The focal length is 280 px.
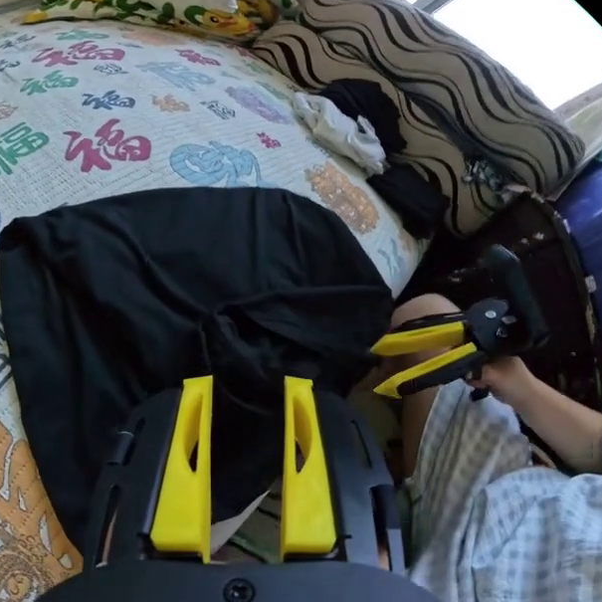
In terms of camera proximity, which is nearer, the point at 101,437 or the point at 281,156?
the point at 101,437

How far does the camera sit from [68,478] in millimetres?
140

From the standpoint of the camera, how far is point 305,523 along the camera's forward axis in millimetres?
55

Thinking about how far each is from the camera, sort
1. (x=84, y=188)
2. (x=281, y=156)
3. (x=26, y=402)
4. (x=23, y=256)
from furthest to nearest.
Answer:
(x=281, y=156) > (x=84, y=188) > (x=23, y=256) > (x=26, y=402)

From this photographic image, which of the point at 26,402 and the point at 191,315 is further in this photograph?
the point at 191,315

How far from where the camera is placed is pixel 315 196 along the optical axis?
1.749ft

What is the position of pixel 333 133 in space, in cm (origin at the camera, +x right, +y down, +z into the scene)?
(9.8, -43.1, 67.6)

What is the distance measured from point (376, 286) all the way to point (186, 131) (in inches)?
15.93

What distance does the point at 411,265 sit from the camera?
0.709 m

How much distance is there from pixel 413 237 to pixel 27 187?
0.824 meters

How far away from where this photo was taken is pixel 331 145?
696 mm

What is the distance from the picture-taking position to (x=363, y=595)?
3.4cm

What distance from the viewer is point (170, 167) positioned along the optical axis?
0.358 meters

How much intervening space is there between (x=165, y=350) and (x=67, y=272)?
0.411 feet

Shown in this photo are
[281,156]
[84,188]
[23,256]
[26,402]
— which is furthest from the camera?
[281,156]

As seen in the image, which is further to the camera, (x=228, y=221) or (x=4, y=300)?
(x=228, y=221)

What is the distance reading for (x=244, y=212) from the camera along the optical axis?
364 mm

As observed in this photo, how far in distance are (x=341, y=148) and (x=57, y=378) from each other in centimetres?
76.4

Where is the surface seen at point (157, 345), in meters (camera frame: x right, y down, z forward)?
(-0.127, 0.036, 0.225)

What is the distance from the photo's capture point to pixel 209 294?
0.286 meters

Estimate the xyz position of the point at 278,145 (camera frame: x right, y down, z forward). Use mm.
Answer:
(-34, -328, 557)

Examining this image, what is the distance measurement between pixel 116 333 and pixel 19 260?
136 millimetres

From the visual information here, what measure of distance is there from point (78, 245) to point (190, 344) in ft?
0.496
